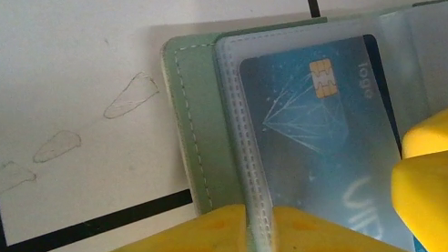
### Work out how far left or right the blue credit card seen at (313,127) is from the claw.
right: 1.6cm

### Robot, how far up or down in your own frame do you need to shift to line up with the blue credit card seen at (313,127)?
up: 1.6cm

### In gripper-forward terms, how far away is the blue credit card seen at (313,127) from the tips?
2.1cm

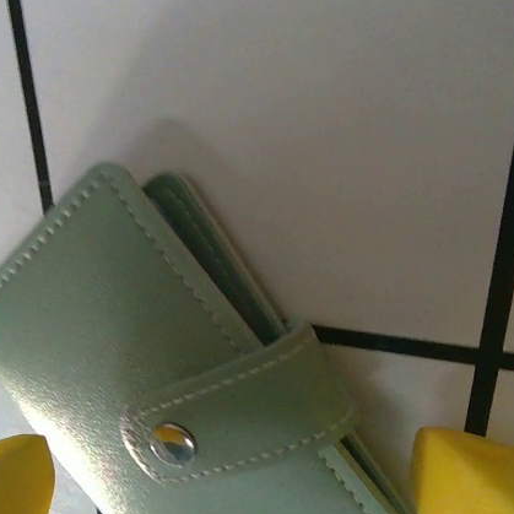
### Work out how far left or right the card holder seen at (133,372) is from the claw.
left: 2.0cm

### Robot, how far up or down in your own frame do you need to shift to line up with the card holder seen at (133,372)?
up: 0.8cm

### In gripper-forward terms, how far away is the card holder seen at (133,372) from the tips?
1.6cm

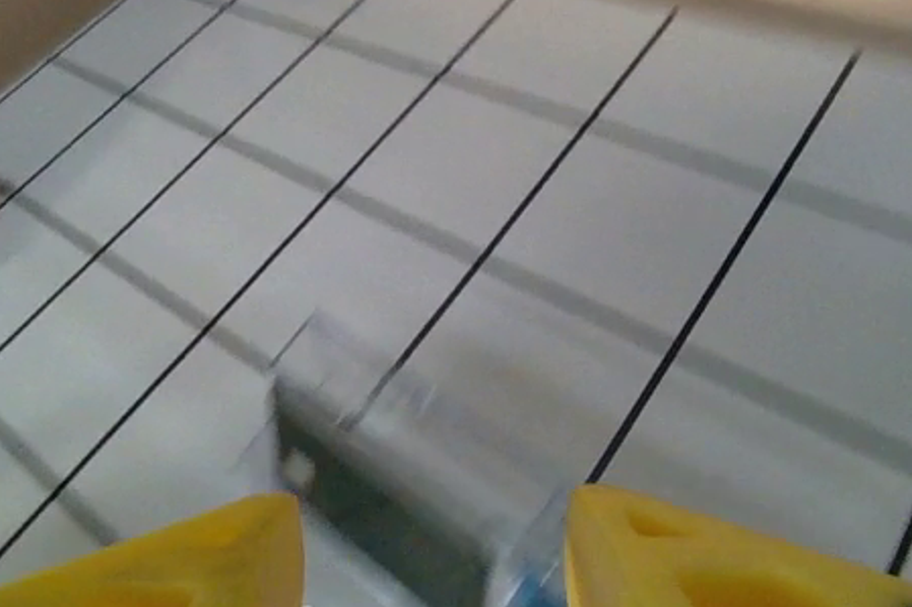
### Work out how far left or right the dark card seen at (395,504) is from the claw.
left: 0.7cm

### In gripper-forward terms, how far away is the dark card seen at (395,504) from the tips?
10.2cm

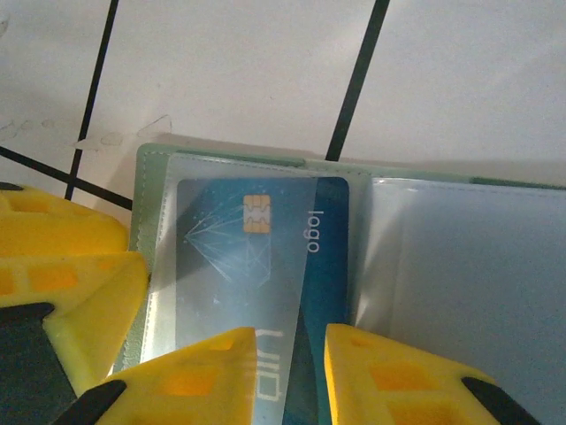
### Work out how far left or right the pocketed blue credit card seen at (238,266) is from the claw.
left: 1.5cm

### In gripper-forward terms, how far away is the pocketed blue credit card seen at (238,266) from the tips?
1.8cm

